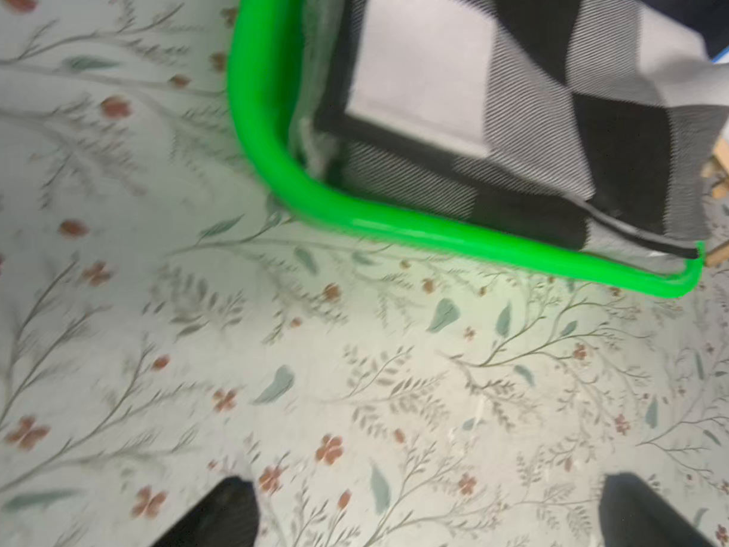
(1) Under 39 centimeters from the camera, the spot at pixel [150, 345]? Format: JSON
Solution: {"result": true}
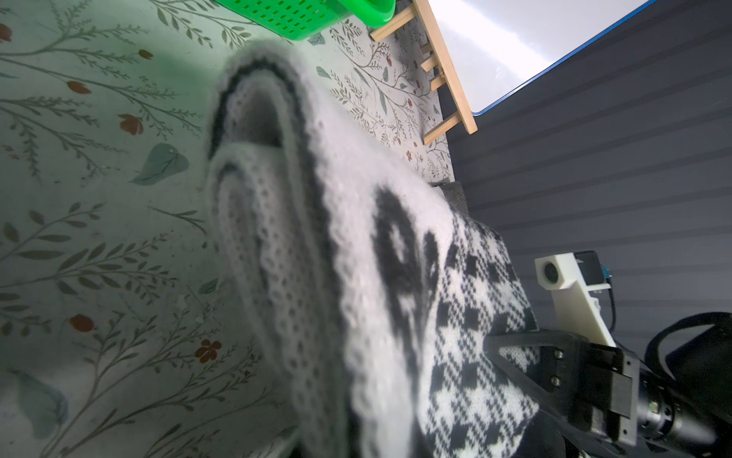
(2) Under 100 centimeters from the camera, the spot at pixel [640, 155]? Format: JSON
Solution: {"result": true}
